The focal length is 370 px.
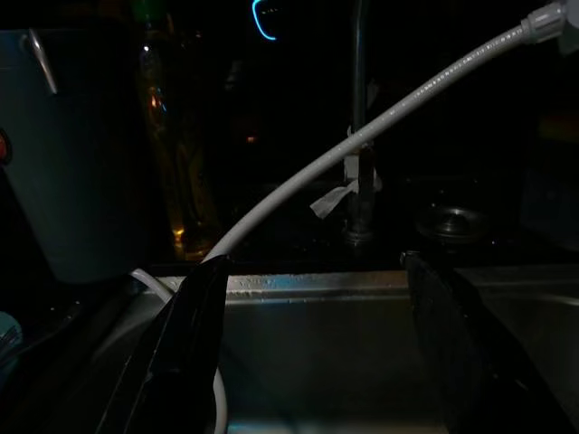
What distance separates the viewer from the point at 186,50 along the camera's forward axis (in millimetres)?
362

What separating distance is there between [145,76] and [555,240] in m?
0.440

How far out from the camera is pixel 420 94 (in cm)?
25.9

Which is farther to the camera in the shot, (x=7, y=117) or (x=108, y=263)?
(x=108, y=263)

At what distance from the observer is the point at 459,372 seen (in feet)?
0.246

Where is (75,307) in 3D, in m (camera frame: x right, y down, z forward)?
(-0.204, 0.092, 0.345)

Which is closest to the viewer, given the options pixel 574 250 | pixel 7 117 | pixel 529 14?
pixel 529 14

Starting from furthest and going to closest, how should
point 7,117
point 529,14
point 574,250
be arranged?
point 574,250 → point 7,117 → point 529,14

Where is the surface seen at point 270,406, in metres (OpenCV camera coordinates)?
(-0.022, 0.229, 0.426)

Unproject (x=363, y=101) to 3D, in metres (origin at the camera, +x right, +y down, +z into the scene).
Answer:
(0.071, -0.107, 0.355)

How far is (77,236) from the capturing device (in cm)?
36.0

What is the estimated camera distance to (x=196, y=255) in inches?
16.49

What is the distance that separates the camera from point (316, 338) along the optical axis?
15.27 inches

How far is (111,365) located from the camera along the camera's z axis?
339mm

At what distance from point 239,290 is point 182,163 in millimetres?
145

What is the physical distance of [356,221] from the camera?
1.304 feet

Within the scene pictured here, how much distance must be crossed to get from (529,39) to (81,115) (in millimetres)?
352

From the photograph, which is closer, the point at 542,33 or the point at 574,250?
the point at 542,33

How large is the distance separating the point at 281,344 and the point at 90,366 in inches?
7.21

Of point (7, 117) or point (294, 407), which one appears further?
point (294, 407)

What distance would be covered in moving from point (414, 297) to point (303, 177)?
18.7 centimetres

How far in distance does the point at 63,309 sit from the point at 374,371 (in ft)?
1.053

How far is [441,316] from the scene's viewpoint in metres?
0.085
